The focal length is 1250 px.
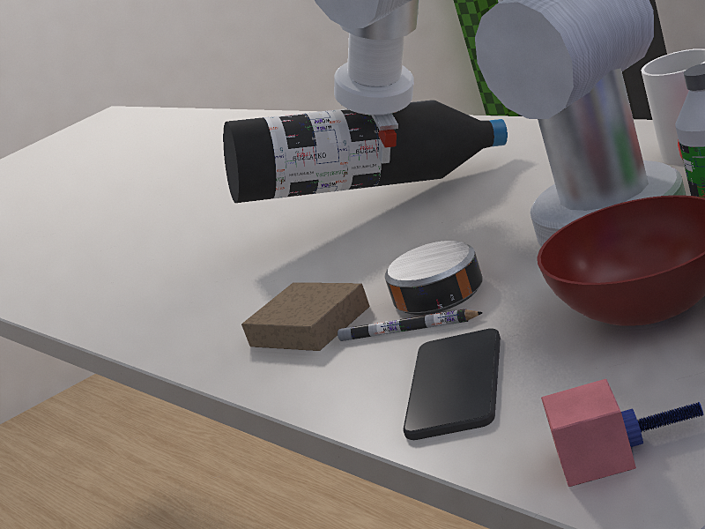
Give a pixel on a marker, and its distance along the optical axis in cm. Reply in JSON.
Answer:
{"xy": [406, 324], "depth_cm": 109.0}

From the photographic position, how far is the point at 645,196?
1113 millimetres

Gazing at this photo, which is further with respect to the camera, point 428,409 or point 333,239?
point 333,239

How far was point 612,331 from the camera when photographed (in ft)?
3.221

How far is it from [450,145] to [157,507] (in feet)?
5.289

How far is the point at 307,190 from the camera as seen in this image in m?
1.344

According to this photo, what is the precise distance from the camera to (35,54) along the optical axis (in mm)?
3279

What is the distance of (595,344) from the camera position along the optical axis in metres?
0.971

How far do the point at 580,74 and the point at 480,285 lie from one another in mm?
213

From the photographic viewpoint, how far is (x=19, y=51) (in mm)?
3257

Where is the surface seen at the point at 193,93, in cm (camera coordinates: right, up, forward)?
(-44.7, 48.0, 352.3)

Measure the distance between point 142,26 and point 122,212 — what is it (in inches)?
71.43

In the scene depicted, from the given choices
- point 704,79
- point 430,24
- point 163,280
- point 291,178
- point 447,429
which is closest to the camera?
point 447,429

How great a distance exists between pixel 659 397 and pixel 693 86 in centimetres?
29.8

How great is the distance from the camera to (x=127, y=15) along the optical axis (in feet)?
11.110

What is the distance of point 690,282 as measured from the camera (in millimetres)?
921

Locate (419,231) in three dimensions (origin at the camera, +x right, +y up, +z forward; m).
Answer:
(0.070, 0.034, 1.304)

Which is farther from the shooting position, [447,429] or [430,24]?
[430,24]

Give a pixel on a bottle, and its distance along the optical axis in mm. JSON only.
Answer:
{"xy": [349, 150], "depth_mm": 1327}
